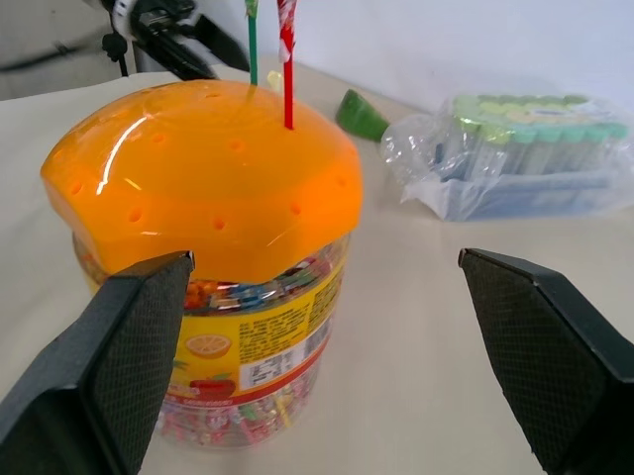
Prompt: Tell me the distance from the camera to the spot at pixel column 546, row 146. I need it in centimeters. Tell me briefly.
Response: 41.9 cm.

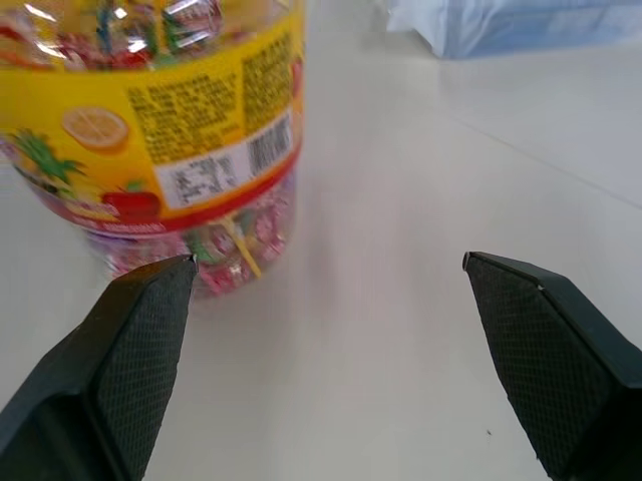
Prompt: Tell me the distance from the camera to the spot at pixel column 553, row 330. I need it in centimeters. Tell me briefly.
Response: 6.7 cm.

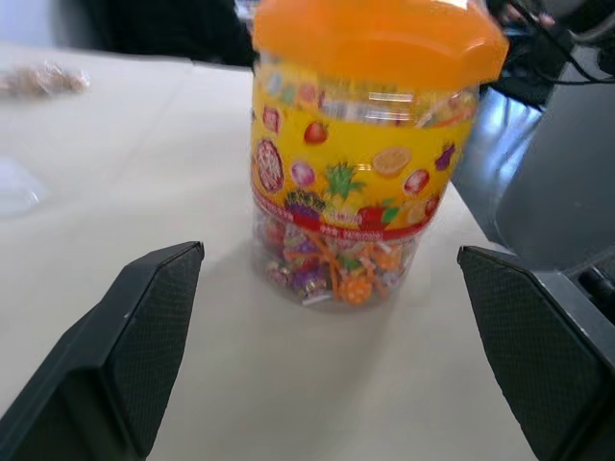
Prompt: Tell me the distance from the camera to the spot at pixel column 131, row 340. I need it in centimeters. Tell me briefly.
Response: 6.1 cm.

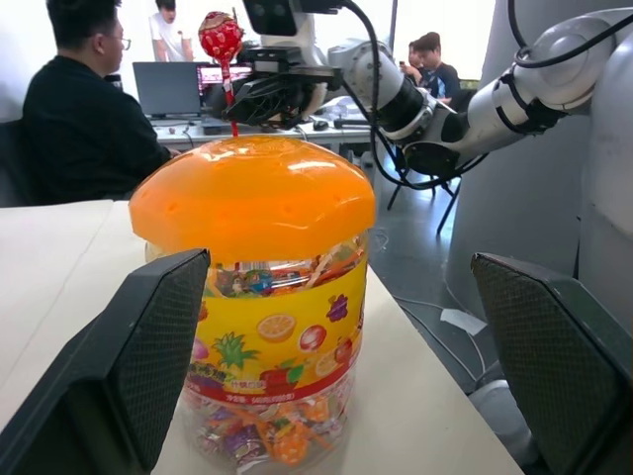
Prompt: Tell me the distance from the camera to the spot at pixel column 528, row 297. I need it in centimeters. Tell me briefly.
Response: 7.8 cm.

